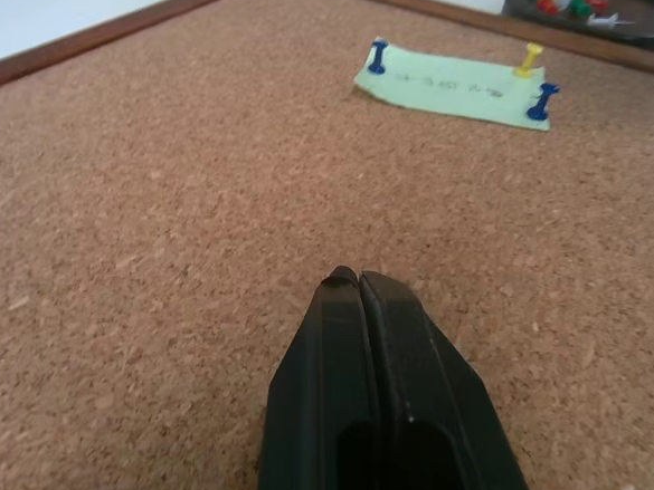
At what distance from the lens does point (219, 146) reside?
0.151m

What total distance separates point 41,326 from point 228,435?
0.174ft

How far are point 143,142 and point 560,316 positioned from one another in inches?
5.48

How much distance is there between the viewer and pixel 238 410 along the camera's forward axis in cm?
8.9

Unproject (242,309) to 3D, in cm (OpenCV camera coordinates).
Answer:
(-2.0, 1.6, 10.5)

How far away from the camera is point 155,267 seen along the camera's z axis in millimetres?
114

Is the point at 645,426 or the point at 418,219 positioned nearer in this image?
the point at 645,426

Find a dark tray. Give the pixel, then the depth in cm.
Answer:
(529, 9), 24.8 cm

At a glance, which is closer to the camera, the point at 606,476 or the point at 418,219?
the point at 606,476

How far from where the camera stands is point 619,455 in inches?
3.33

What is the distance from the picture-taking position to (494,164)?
0.485ft

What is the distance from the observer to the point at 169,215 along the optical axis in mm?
127

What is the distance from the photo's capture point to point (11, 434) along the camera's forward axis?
0.276 ft

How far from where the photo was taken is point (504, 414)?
0.090m

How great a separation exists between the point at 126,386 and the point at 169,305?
0.84 inches

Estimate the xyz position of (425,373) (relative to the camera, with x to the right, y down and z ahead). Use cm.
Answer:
(1.4, 1.9, 6.5)

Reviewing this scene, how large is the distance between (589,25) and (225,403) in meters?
0.264

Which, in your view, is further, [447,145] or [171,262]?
[447,145]
